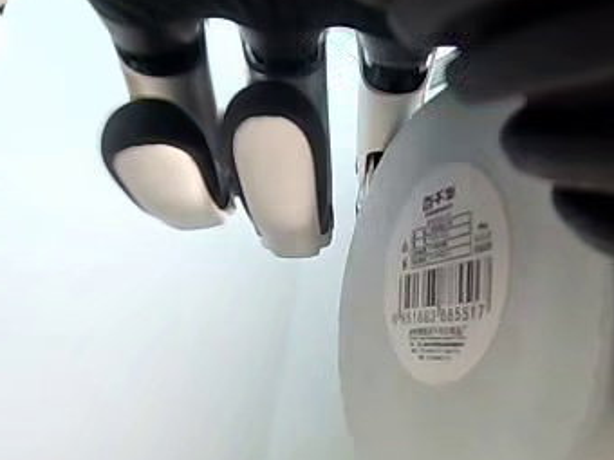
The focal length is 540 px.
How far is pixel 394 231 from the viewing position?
0.357ft

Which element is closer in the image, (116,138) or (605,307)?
(605,307)

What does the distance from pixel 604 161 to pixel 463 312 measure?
0.137 feet

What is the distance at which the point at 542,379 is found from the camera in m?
0.076

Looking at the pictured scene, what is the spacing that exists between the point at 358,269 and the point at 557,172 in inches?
2.54

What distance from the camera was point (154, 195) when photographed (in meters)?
0.126

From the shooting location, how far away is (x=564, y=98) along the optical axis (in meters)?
0.057

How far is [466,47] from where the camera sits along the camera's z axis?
68mm

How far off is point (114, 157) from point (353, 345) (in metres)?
0.062

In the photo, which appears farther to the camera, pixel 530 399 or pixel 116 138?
pixel 116 138

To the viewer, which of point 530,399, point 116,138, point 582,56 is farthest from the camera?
point 116,138

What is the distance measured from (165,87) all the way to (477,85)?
0.219 ft

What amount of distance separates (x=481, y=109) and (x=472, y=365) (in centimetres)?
4.3

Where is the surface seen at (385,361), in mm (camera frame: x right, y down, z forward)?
(16, 27, 109)

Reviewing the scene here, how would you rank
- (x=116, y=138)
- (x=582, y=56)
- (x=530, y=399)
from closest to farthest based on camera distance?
(x=582, y=56) → (x=530, y=399) → (x=116, y=138)

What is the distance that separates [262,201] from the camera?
11.8 centimetres

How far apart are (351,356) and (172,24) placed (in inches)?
2.90

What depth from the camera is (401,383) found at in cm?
10.4

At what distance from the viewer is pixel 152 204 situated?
0.423 ft

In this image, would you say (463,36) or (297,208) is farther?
(297,208)

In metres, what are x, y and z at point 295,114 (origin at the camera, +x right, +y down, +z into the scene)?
(-0.002, -0.021, 0.103)

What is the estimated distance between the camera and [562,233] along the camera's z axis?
2.80 inches

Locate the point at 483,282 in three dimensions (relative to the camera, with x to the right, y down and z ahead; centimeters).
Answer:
(2.9, 0.8, 8.6)
